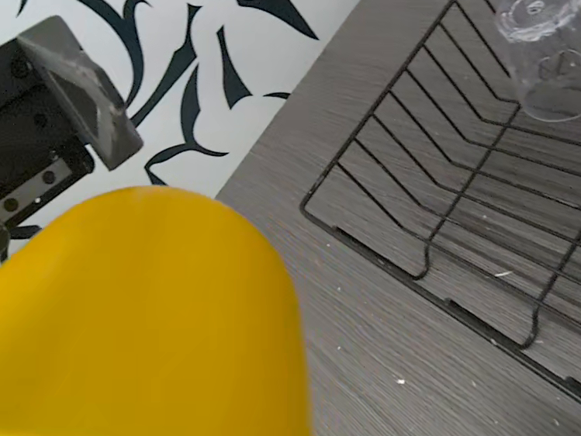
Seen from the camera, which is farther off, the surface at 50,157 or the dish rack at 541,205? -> dish rack at 541,205
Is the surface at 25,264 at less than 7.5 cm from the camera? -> nope
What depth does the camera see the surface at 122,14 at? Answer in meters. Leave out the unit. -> 0.65
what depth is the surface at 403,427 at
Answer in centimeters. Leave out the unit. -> 42
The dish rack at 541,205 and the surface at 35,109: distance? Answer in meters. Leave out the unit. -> 0.38
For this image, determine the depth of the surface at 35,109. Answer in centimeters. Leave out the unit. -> 24
